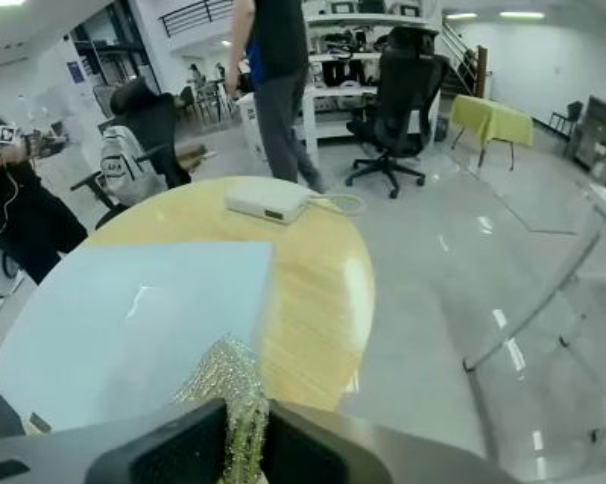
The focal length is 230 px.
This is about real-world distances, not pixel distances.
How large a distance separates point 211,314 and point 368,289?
17.9 centimetres

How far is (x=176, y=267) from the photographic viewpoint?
212 mm

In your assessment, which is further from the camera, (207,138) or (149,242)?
(207,138)

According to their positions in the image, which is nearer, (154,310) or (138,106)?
(154,310)

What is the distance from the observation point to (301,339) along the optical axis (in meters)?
0.217

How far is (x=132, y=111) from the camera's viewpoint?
1186 mm

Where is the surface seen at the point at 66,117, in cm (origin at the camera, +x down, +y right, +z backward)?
(-232.0, -360.7, -235.9)

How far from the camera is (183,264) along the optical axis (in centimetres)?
21.5

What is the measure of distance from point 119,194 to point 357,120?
177.4 centimetres

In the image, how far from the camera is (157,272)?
20.7 cm

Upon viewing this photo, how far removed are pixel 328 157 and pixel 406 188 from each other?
0.993 meters

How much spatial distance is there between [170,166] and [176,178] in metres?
0.078

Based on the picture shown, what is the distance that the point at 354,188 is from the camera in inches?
79.50

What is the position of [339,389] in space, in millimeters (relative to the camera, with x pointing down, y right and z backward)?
(127, 38, -178)

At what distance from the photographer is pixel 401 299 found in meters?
1.150

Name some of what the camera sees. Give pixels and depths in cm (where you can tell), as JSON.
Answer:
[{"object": "cloth", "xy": [230, 433]}, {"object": "board", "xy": [137, 322], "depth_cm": 15.9}]

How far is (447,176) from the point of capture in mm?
2196
